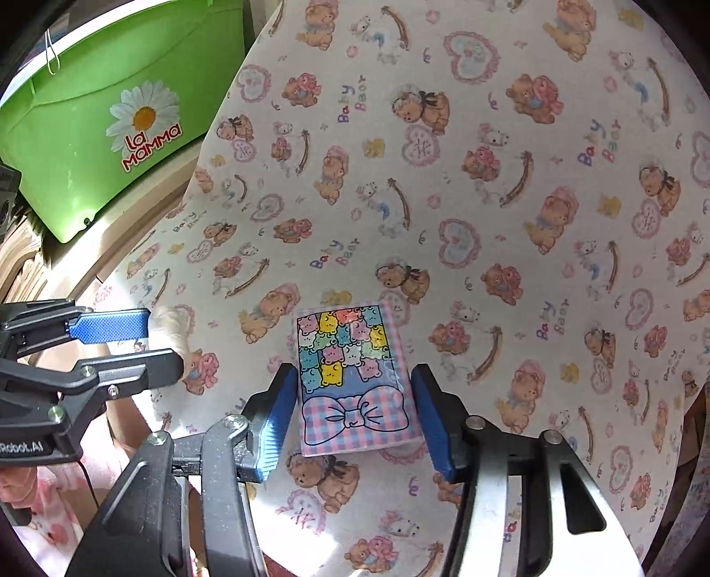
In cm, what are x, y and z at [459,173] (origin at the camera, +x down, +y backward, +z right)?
(-8.5, -16.3, 7.0)

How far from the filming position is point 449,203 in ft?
0.596

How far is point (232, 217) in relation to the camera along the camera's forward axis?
242 mm

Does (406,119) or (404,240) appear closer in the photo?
(406,119)

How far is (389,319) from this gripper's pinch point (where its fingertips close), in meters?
0.032

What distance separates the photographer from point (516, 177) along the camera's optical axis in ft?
0.463

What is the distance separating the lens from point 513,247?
17.0 cm

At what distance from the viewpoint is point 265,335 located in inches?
6.63

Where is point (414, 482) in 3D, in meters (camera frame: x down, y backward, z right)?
(0.094, -0.115, 0.030)

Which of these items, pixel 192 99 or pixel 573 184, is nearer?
pixel 573 184

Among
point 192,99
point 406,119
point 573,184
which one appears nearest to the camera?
point 573,184

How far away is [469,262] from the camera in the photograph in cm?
17.9

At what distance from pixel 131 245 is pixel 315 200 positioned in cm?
27.2

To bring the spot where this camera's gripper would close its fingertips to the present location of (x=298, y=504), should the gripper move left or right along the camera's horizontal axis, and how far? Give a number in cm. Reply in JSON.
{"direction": "left", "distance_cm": 3.0}

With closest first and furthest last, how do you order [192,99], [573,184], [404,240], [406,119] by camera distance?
1. [573,184]
2. [406,119]
3. [404,240]
4. [192,99]

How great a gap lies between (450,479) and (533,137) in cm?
17.7

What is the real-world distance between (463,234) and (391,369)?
0.119 metres

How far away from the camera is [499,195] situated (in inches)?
6.14

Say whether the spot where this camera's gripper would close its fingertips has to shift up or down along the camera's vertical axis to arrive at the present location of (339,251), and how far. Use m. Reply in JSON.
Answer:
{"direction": "up", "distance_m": 0.071}

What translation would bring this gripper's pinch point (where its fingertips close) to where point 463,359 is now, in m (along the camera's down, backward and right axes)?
(0.001, -0.027, 0.065)

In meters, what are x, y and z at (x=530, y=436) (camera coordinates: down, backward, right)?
(0.081, -0.122, 0.104)

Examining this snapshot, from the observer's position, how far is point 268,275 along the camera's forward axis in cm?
19.7

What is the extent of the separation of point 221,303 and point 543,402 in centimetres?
23.0

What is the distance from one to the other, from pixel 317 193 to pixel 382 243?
0.081m

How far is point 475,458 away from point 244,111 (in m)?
0.277

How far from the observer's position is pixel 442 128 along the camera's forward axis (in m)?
0.147

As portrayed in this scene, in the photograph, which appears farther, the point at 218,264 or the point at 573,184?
the point at 218,264
